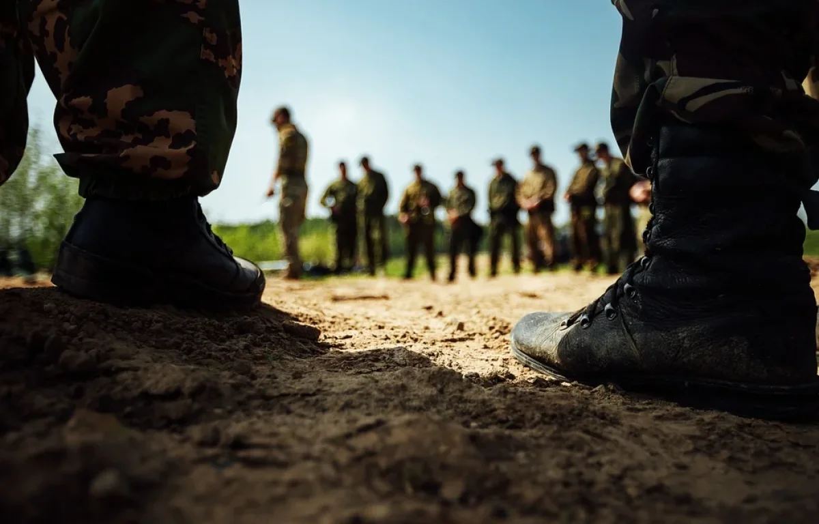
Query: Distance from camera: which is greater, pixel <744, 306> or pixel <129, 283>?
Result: pixel <129, 283>
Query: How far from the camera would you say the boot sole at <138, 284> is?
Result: roughly 804mm
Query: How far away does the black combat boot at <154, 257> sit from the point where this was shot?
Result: roughly 802mm
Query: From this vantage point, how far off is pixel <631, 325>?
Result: roughly 716mm
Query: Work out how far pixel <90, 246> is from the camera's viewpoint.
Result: roughly 767mm
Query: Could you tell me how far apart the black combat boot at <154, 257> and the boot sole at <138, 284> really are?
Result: roughly 42mm
